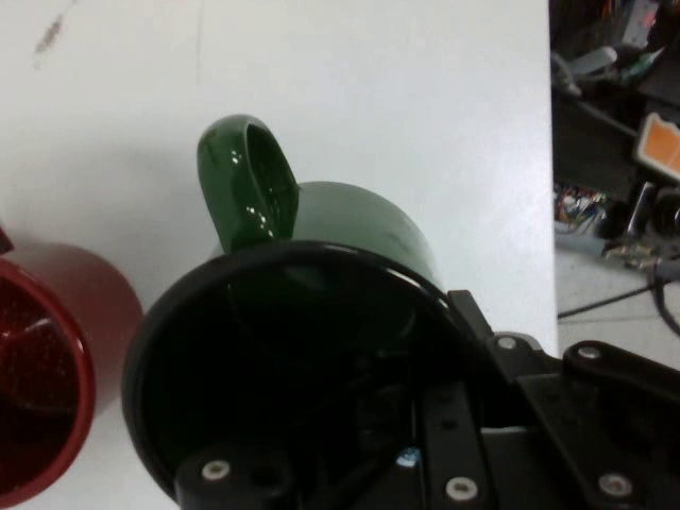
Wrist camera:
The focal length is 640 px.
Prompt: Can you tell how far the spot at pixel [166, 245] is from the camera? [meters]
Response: approximately 0.319 meters

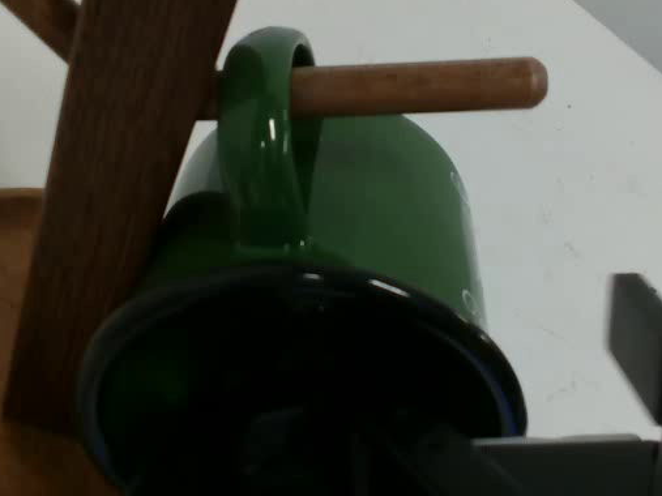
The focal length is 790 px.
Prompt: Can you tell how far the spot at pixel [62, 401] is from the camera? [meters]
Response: approximately 0.213 meters

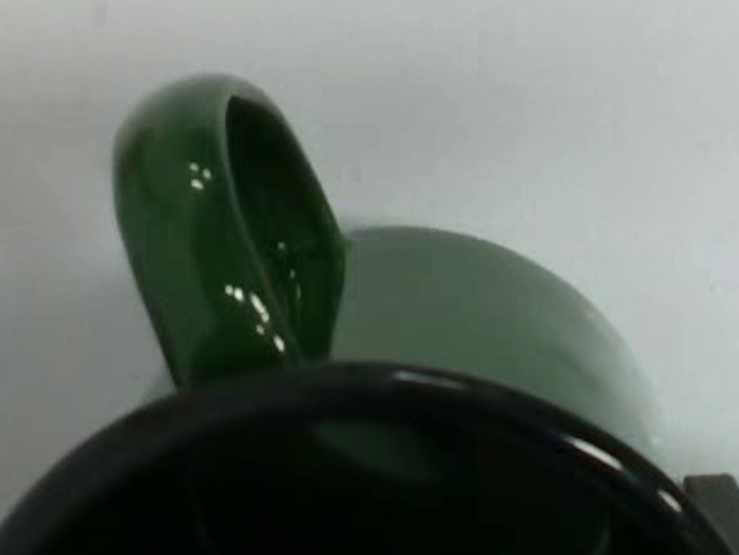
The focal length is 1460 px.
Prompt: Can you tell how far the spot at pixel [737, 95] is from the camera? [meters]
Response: approximately 0.233 meters

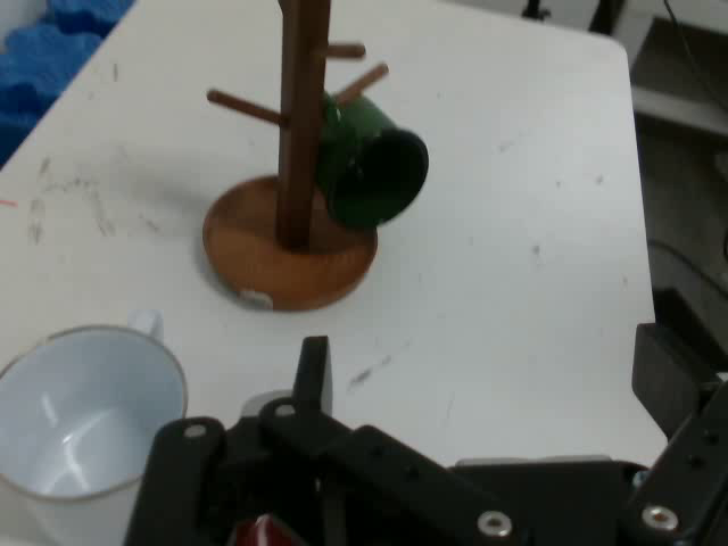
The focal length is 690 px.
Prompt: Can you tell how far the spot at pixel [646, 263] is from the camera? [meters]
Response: approximately 0.645 meters

